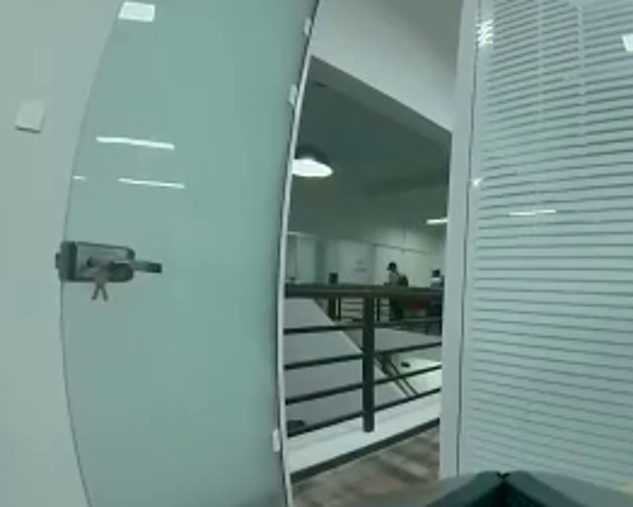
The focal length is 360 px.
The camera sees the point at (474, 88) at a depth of 29.8 inches.
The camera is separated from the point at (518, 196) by 25.6 inches.
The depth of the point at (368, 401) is 79.5 inches.
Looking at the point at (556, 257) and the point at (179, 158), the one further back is the point at (179, 158).
